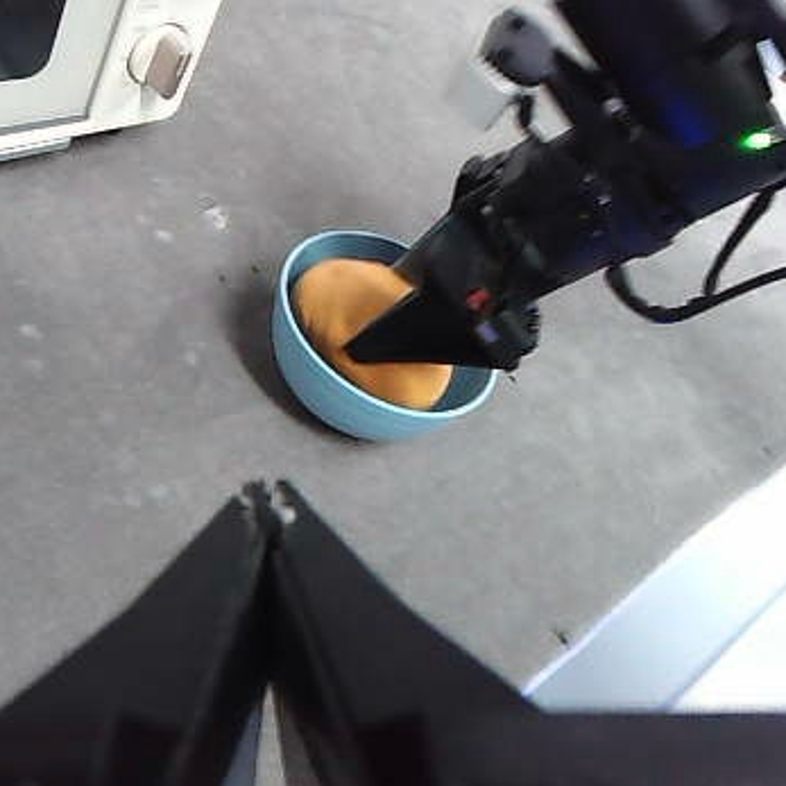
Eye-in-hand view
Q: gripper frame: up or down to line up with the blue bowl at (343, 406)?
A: down
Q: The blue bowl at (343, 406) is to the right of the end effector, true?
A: yes
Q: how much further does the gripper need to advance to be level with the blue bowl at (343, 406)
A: 337 millimetres
